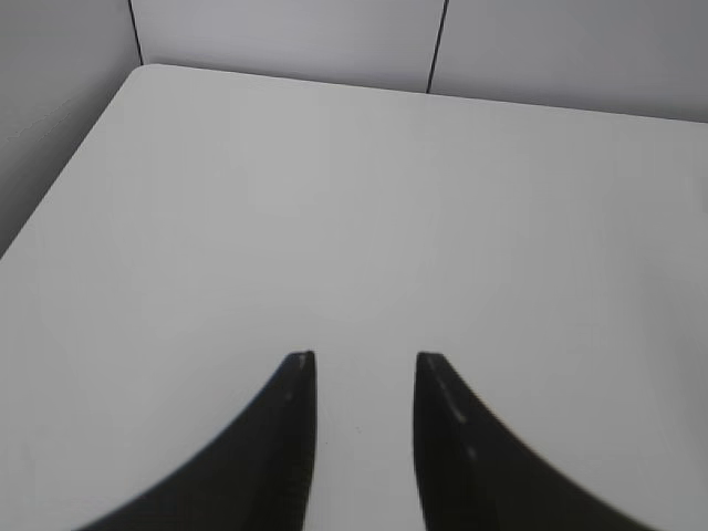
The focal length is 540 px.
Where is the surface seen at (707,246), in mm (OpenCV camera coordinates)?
(348, -1, 540)

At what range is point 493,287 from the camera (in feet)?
1.53

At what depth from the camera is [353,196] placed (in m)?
0.53

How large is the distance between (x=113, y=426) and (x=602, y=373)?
34.9 centimetres

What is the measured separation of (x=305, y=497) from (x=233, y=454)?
0.04 m

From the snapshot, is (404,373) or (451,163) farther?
(451,163)

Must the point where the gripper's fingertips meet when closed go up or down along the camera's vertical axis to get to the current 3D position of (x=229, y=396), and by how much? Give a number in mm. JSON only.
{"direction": "down", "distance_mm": 69}

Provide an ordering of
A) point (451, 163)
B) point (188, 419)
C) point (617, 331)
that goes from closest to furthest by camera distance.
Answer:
point (188, 419)
point (617, 331)
point (451, 163)

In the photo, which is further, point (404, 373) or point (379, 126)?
point (379, 126)

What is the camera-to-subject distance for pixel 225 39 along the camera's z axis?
64.7 centimetres

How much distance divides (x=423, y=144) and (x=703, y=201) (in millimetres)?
306

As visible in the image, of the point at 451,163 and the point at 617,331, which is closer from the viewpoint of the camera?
the point at 617,331

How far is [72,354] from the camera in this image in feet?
1.23

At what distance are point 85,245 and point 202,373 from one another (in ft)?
0.53

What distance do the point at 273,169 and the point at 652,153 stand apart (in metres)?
0.44

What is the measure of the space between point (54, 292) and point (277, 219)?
0.606 feet

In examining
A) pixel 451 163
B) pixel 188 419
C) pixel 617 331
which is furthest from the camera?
pixel 451 163

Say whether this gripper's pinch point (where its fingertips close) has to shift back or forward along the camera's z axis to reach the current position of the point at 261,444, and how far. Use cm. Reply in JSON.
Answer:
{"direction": "back", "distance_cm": 3.9}

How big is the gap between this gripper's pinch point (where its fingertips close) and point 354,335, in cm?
29.6

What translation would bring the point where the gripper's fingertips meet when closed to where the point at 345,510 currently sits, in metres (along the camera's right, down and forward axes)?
(-0.007, 0.125, 0.206)

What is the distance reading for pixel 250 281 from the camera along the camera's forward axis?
17.28 inches

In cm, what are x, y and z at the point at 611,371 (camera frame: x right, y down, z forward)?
(19.7, 9.5, 42.0)

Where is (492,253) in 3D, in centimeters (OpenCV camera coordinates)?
(12.6, 0.6, 49.6)

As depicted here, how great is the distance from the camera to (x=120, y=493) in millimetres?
318

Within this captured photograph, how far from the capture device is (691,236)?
547mm

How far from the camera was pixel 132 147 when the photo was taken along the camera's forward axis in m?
0.54

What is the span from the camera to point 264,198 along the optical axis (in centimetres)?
51.2
